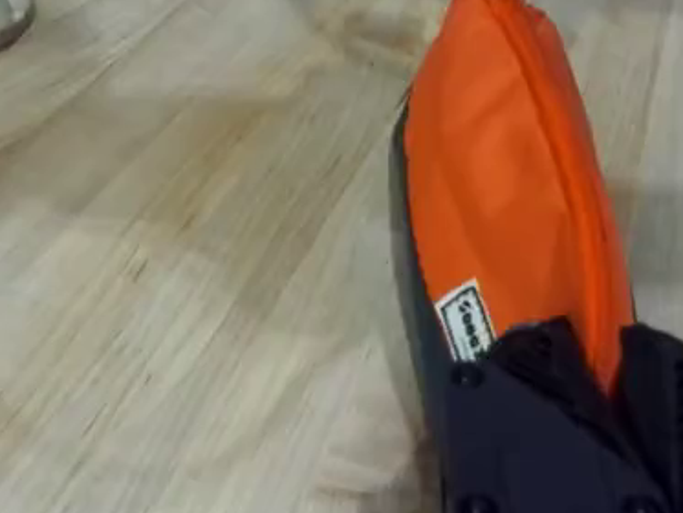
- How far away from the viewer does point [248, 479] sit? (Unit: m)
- approx. 0.233 m
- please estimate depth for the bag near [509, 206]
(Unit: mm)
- approx. 224 mm
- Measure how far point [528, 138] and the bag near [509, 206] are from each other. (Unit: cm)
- approx. 2.4 cm
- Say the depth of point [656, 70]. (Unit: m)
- approx. 0.419 m
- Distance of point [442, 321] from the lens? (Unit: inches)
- approx. 9.4 in
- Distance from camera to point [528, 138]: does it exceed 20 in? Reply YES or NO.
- NO
